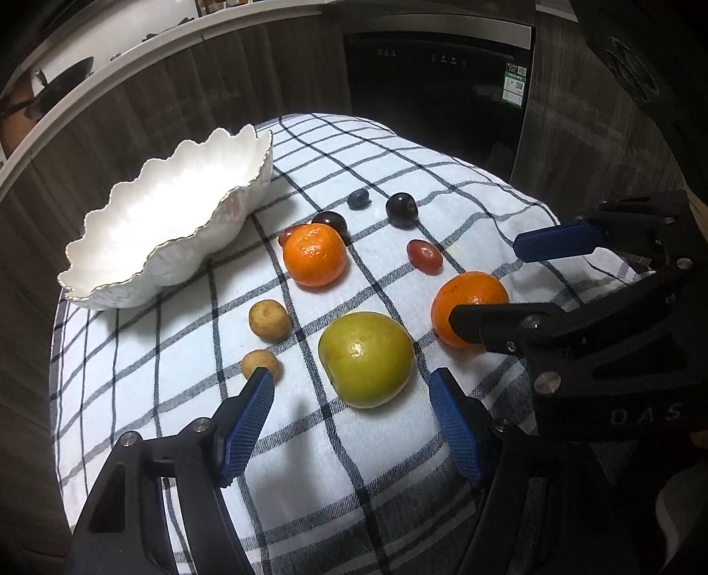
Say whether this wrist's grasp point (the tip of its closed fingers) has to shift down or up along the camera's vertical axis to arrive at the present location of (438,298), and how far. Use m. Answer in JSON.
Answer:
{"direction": "up", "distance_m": 0.036}

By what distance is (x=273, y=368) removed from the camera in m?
0.148

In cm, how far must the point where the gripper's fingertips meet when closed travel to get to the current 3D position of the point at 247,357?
6.2

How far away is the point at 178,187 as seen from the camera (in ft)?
0.998

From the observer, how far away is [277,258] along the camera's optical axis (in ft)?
0.709

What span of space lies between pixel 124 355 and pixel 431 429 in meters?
0.250

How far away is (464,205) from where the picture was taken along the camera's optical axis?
21.2cm

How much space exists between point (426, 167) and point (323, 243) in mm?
170

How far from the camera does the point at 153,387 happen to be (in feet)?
0.519

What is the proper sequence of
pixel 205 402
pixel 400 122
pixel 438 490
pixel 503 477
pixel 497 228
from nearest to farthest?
1. pixel 503 477
2. pixel 438 490
3. pixel 205 402
4. pixel 497 228
5. pixel 400 122

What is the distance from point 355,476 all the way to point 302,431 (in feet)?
0.126

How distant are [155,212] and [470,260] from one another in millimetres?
384

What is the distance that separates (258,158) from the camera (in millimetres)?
256

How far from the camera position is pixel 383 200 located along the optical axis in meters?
0.240

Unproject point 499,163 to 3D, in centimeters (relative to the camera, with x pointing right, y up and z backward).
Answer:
(31.4, 29.0, -45.7)

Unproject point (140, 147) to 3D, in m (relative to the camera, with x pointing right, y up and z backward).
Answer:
(-0.576, 0.424, -0.486)

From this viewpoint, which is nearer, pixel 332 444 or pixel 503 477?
pixel 503 477

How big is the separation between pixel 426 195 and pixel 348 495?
0.800 ft

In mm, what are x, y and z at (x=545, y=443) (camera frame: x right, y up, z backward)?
(55, -40, -54)

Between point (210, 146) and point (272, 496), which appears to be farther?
point (210, 146)

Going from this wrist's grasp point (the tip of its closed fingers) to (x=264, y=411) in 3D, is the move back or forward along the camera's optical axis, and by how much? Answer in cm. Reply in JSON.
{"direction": "back", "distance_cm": 3.2}

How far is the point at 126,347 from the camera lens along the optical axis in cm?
18.2

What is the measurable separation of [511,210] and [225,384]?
0.897 ft

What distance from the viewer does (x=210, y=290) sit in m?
0.207

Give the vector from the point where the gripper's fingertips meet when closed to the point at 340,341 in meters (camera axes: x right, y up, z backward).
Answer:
(-0.004, 0.017, 0.010)

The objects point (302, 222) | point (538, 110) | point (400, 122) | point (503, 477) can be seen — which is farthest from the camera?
point (400, 122)
